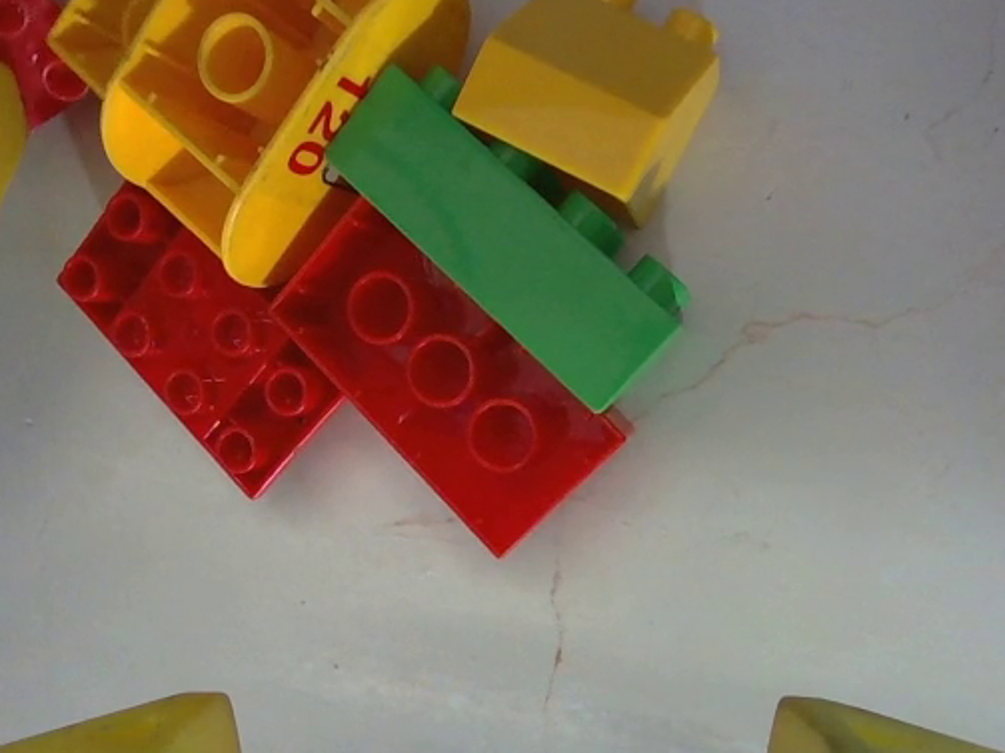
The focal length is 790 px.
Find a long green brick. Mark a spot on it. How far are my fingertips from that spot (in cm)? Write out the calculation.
Where the fingertips would meet: at (504, 734), depth ≈ 9.4 cm
Long green brick: at (498, 264), depth ≈ 12.5 cm
Forward = object depth - fingertip depth = 12.5 - 9.4 = 3.1 cm
Right of the fingertips ≈ -0.1 cm
Down from the fingertips ≈ -6.4 cm
Total distance = sqrt(forward^2 + right^2 + down^2) = sqrt(3.1^2 + (-0.1)^2 + (-6.4)^2) = 7.1 cm
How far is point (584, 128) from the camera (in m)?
0.119
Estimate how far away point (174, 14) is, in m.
0.125
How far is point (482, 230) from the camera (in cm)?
12.5
